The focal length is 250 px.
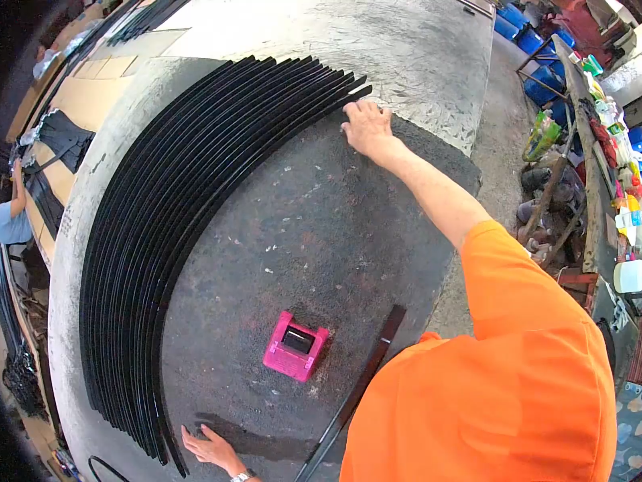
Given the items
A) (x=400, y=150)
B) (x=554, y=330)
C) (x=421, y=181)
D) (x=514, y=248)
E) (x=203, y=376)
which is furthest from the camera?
(x=203, y=376)

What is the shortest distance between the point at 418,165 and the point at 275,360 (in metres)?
0.427

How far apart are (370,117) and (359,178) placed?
13.1 cm

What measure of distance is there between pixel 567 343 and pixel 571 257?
6.904ft

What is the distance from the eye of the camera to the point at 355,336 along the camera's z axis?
457mm

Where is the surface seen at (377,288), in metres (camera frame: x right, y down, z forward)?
(0.109, 0.092, 0.468)

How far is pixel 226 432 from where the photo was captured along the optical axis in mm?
427

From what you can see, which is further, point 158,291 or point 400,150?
point 158,291

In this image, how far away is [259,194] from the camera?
0.497 m

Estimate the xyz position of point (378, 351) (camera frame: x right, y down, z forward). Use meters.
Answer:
(0.110, 0.222, 0.450)

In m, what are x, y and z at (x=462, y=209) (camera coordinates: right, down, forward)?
(0.198, -0.047, 0.305)

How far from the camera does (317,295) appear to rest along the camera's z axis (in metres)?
0.471

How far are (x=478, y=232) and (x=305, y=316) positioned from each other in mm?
342

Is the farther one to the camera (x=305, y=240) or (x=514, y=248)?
(x=305, y=240)

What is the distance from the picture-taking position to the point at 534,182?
48.85 inches

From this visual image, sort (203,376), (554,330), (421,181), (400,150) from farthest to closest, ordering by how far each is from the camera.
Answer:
(203,376) > (400,150) > (421,181) > (554,330)

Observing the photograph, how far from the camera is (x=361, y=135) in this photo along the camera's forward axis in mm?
433

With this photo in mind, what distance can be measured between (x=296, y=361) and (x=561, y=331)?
415mm

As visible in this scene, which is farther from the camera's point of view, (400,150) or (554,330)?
(400,150)

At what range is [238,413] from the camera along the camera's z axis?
43.7 centimetres

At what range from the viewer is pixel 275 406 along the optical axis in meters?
0.438

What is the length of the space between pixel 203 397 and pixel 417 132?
0.797m

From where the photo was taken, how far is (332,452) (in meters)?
0.412
